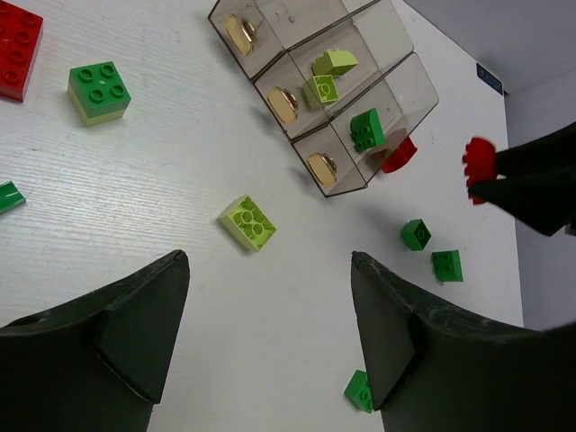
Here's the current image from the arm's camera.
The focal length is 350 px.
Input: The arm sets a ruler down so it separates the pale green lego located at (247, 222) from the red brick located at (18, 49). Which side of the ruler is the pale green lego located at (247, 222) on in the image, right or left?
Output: right
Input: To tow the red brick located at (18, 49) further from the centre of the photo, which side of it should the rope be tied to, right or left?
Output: left
